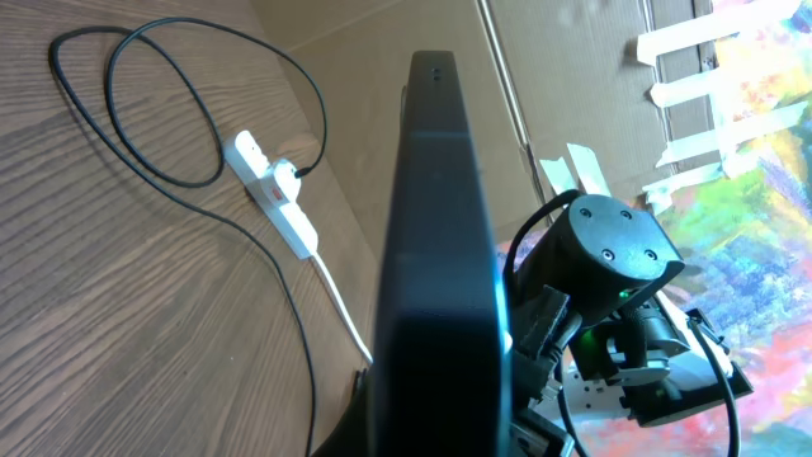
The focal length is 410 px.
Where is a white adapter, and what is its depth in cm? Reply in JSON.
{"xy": [269, 179], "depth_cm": 54.3}
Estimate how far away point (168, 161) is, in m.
0.43
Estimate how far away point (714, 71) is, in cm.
86.5
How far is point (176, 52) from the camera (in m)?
0.52
